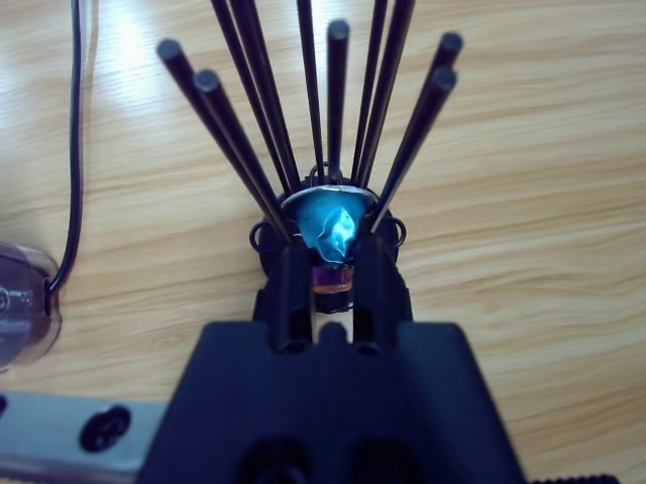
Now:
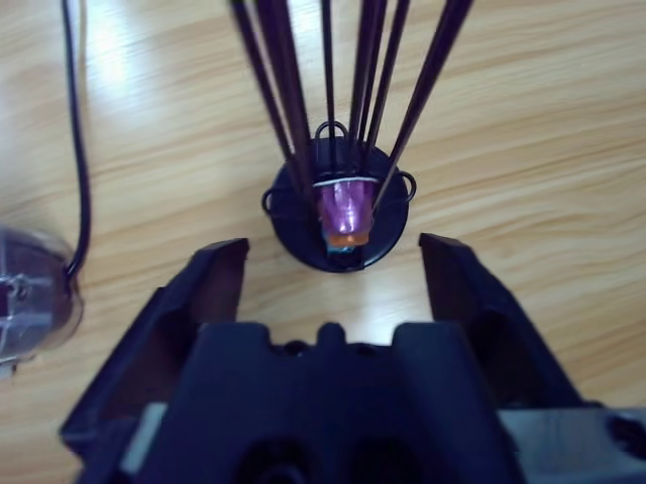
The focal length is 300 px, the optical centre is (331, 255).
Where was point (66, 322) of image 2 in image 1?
[42, 338]
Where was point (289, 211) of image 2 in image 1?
[276, 246]
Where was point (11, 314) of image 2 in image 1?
out of view
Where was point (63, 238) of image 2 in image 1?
[48, 253]
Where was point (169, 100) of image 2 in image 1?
[170, 125]
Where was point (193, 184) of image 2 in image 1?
[184, 210]
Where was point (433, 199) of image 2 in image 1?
[423, 245]
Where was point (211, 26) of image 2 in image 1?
[219, 57]
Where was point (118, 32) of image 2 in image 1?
[127, 54]
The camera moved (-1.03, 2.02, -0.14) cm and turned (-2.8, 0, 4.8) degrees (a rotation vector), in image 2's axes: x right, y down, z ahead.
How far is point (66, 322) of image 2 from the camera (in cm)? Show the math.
Same point in image 1: (42, 338)
Lens distortion: too large to triangulate
Depth ~ 22.3 cm
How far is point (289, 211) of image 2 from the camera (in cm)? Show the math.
Same point in image 1: (276, 246)
Lens distortion: small
With the camera's turn undone = (276, 246) rotated by (2.8, 0, -4.8) degrees = (275, 236)
Shift in y = 236 - 211 = 25 px
Pixels from centre = 236 - 255 = -19 px
Depth = (focal length * move down - pixels from centre * move ahead) / shift = (300 * 2.02 - (-19) * (-0.14)) / 25 = (606 - 2.66) / 25 = 603.34 / 25 = 24.1 cm
